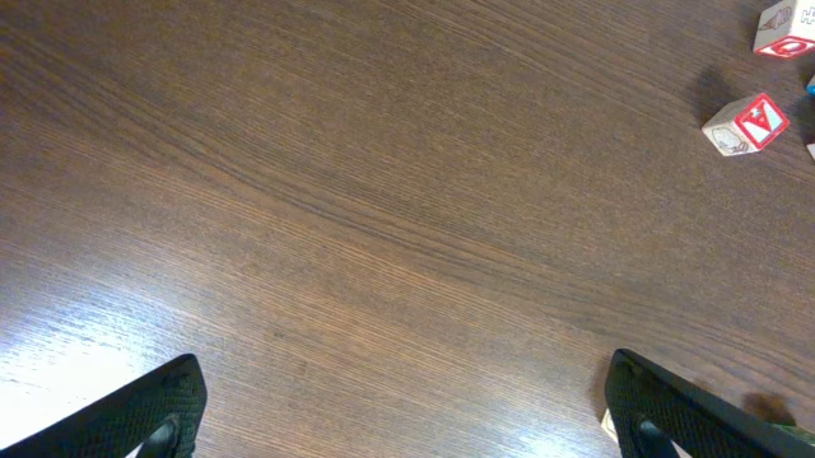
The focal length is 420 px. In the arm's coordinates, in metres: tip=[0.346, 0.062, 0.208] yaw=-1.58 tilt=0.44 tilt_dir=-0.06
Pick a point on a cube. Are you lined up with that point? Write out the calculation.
Cube: pixel (748, 122)
Spot straight below the gripper: (399, 269)
Gap right in the image ≈ 0.243 m
Gap up in the image ≈ 0.108 m
Image right, in the arm's axes = (cos(yaw), sin(yaw)) = (cos(-1.58), sin(-1.58)) = (-0.009, -1.000)
Image up, in the arm's axes = (-sin(yaw), cos(yaw)) = (1.000, -0.009)
Move = gap right × image right + gap up × image up = 0.243 × (-0.009, -1.000) + 0.108 × (1.000, -0.009) = (0.106, -0.244) m
Goal = tip + move = (0.346, 0.062) + (0.106, -0.244) = (0.452, -0.182) m
Distance to move = √(0.106² + (-0.244)²) = 0.266 m
Lined up (within 0.02 m)? 0.266 ≥ 0.02, so no
